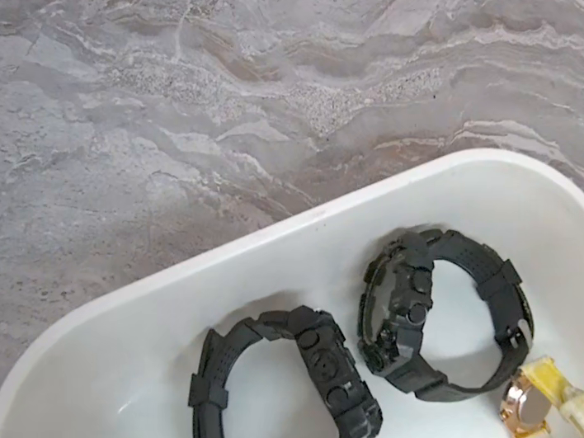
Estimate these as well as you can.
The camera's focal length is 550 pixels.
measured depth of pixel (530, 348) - 24.3cm
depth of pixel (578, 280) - 22.0cm
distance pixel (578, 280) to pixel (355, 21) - 20.0cm
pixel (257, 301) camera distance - 22.8cm
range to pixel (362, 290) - 25.2cm
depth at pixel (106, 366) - 21.3cm
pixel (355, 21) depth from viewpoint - 34.7cm
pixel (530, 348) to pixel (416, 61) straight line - 17.3cm
